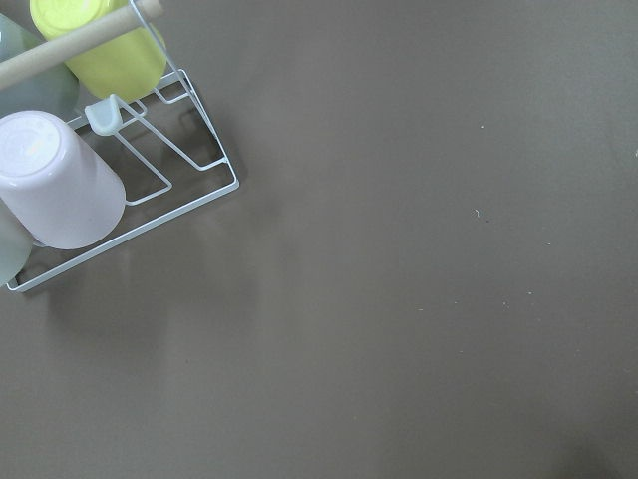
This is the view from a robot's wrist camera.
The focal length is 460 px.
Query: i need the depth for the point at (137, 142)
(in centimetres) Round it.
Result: Its depth is about 45 cm.
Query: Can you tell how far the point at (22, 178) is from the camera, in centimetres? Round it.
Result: Looks like 28 cm.
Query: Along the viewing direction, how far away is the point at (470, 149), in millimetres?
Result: About 444 mm.
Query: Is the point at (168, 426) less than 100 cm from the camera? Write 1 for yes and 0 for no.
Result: 1
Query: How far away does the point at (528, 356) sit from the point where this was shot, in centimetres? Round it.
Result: I'd estimate 41 cm.
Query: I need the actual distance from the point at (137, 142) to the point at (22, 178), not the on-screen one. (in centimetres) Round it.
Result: Roughly 18 cm in a straight line.
